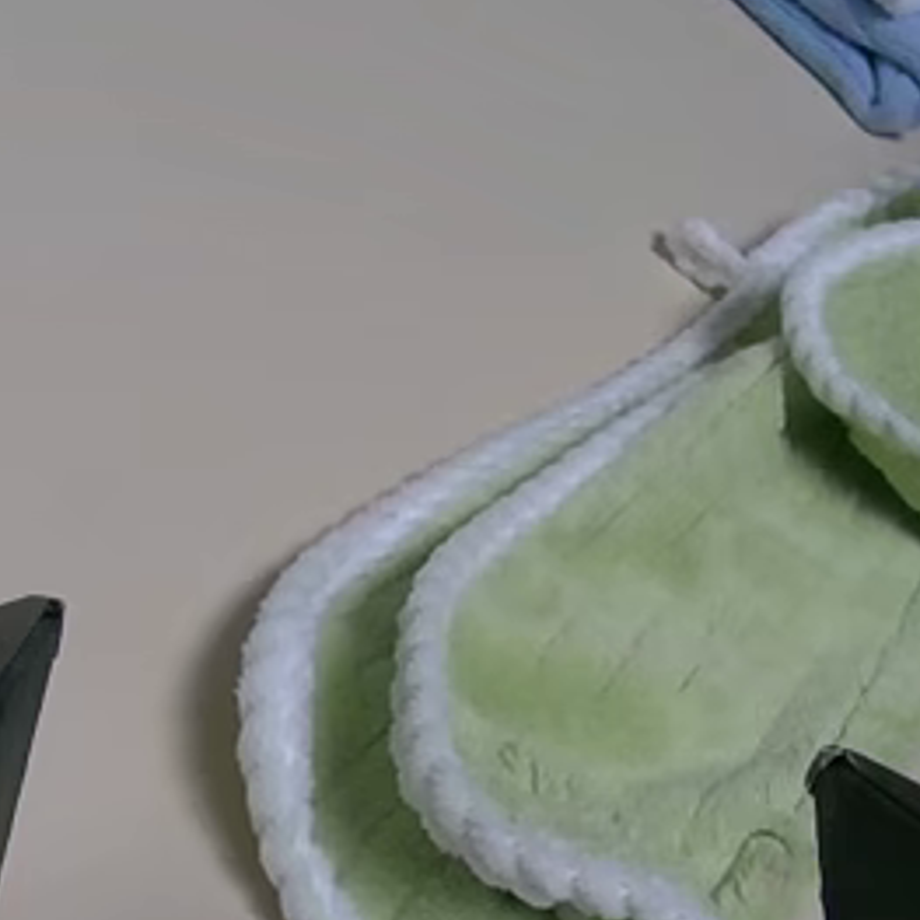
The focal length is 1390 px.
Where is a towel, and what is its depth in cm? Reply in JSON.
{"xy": [547, 687], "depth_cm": 25.3}
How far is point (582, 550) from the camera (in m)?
0.274
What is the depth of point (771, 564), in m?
0.310
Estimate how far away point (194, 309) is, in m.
0.286
